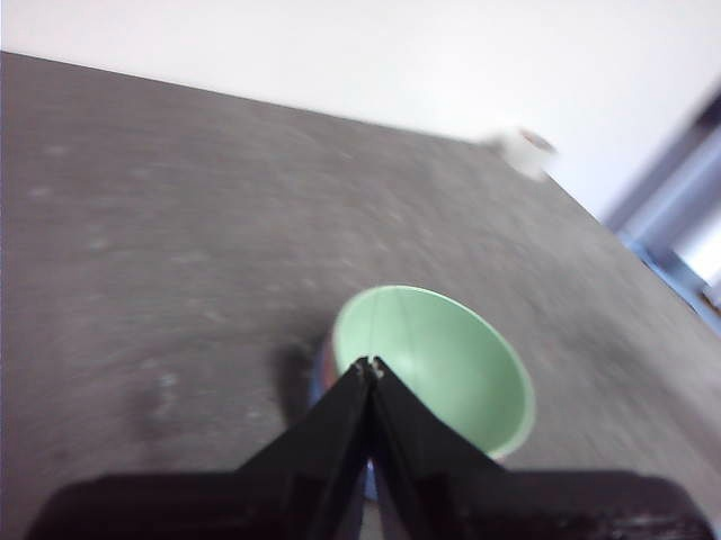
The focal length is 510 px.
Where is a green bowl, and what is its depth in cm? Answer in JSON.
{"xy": [444, 351], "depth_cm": 43.6}
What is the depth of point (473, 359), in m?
0.424
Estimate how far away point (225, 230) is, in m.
0.553
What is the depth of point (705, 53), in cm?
117.3
